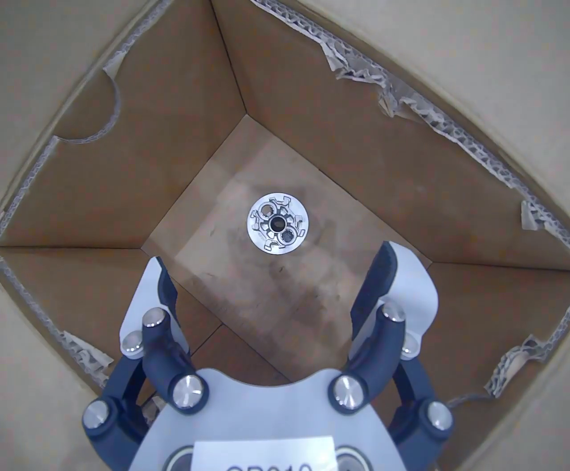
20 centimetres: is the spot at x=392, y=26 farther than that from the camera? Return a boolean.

False

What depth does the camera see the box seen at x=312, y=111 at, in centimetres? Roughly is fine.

It's 17 centimetres away.

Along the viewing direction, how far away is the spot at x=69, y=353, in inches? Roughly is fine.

Maybe 5 inches.

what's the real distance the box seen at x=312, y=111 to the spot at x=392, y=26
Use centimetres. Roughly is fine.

About 8 centimetres, straight-line.

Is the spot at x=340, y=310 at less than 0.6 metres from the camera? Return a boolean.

True

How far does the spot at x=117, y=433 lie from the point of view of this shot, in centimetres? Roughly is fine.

Maybe 6 centimetres.

